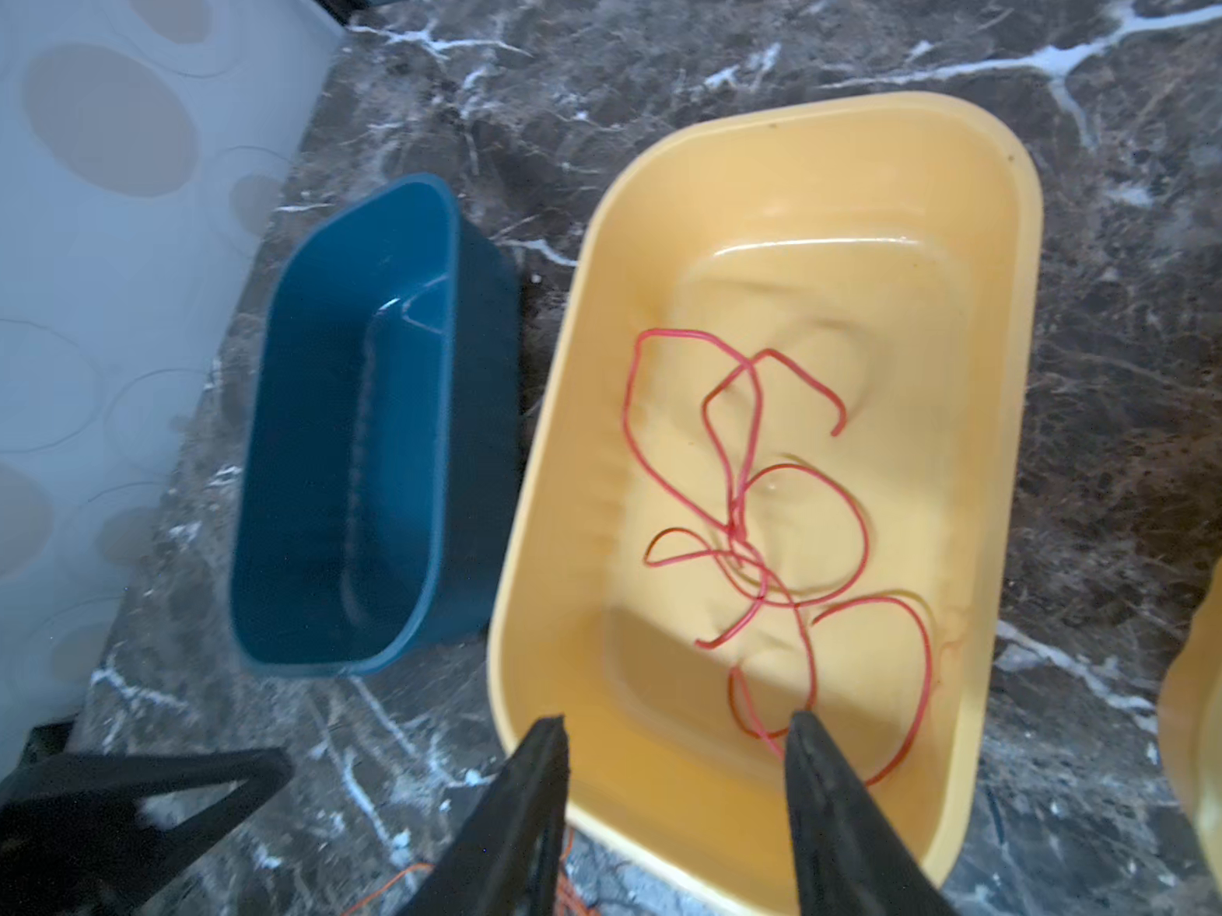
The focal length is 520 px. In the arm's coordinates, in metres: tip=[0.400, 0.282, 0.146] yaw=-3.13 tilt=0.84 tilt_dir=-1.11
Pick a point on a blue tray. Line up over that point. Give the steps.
Blue tray: pixel (350, 419)
Where the gripper would land: (813, 664)
Gap right in the image ≈ -0.296 m
Gap up in the image ≈ 0.135 m
Image right, in the arm's axes = (cos(yaw), sin(yaw)) = (cos(-3.13), sin(-3.13)) = (-1.000, -0.012)
Image up, in the arm's axes = (-sin(yaw), cos(yaw)) = (0.012, -1.000)
Move = gap right · image right + gap up · image up = -0.296 · (-1.000, -0.012) + 0.135 · (0.012, -1.000) = (0.298, -0.131) m
Target = tip + move = (0.400, 0.282) + (0.298, -0.131) = (0.698, 0.151) m
Length of the move = √(0.298² + (-0.131)²) = 0.326 m
Already lined up (within 0.02 m)? 0.326 ≥ 0.02, so no
